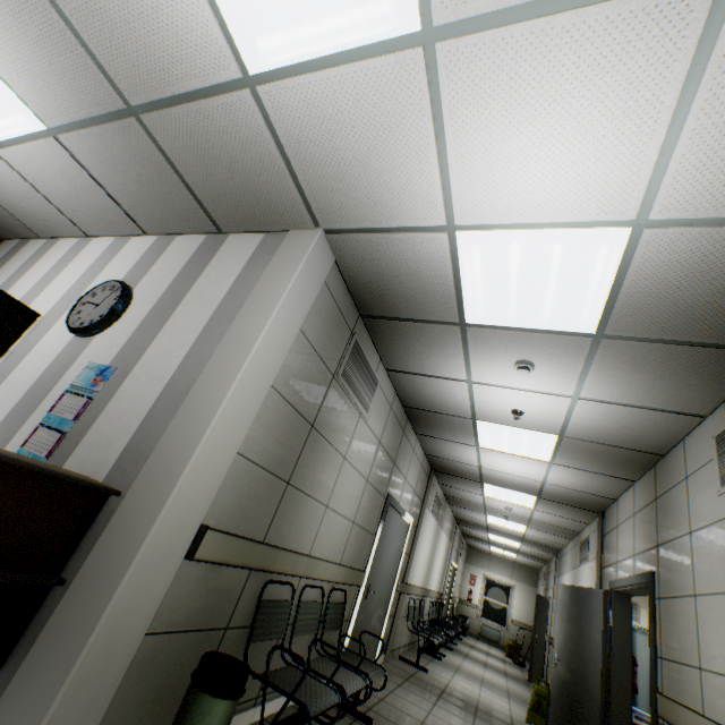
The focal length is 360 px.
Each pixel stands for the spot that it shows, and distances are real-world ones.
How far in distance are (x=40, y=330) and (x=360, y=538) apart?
12.8 ft

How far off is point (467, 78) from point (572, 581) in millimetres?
9695

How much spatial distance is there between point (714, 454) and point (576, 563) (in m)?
6.39

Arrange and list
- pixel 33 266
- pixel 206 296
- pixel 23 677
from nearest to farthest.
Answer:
pixel 23 677 → pixel 206 296 → pixel 33 266

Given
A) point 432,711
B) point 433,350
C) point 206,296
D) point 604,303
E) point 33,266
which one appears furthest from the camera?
point 432,711

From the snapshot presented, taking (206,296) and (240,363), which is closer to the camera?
(240,363)

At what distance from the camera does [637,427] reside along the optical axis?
3.60m

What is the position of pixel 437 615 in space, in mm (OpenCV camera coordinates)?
(2135, 7175, 10273)

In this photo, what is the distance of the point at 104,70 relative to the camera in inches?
87.7

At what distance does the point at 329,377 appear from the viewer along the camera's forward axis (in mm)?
3184

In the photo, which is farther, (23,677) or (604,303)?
(604,303)

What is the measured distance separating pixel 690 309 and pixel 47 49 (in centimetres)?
429

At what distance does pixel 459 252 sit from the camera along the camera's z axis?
249 cm

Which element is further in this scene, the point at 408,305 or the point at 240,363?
the point at 408,305

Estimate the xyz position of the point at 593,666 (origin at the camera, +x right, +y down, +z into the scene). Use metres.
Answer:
(3.09, 4.08, 4.86)

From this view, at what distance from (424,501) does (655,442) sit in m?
4.29

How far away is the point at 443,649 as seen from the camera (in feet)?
30.6

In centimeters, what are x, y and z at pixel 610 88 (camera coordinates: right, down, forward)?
(103, -114, 151)

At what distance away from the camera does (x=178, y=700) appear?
82.4 inches

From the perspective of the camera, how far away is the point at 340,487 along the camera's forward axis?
12.1 feet

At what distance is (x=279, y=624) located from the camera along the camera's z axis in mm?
2812

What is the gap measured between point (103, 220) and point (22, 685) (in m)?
3.67

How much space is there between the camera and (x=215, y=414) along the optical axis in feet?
6.73
